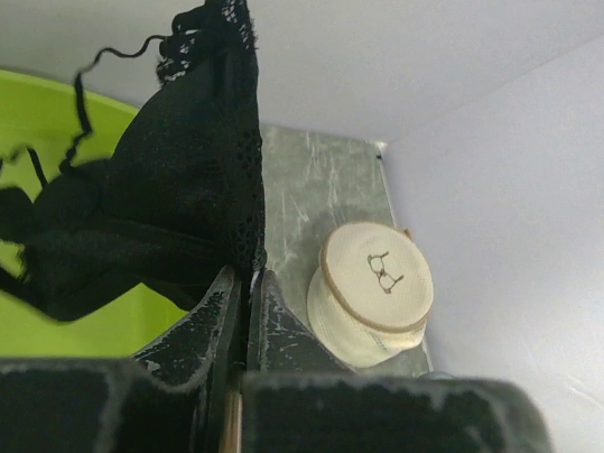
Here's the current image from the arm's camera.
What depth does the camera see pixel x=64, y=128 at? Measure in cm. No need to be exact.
46 cm or so.
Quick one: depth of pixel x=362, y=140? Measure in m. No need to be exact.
Looks like 0.84 m.
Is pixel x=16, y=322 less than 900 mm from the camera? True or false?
true
